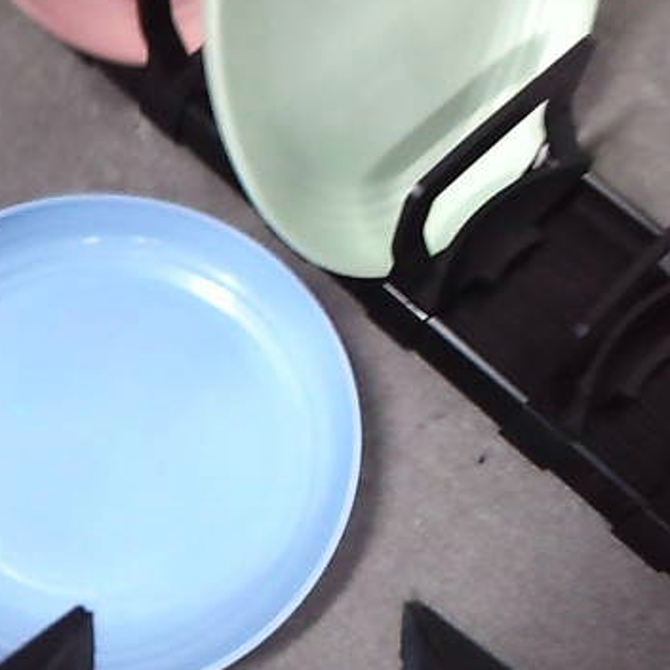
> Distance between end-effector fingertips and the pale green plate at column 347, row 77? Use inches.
approx 10.5 in
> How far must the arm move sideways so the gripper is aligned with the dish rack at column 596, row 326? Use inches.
About 4.7 in right, I think.
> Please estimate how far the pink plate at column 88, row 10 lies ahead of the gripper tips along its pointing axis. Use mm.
Estimated 302 mm.
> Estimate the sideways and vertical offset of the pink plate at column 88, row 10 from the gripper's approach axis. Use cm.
In the gripper frame, pointing the fingers straight at the pink plate at column 88, row 10 calls for a shift of 6.7 cm left and 10.5 cm up.
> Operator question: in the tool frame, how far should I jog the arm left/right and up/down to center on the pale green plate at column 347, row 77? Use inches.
To line the gripper up with the pale green plate at column 347, row 77 in its own frame, it should move 1.5 in right and 3.1 in up.
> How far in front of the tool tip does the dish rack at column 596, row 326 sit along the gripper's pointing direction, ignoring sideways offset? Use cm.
Close to 18.4 cm.
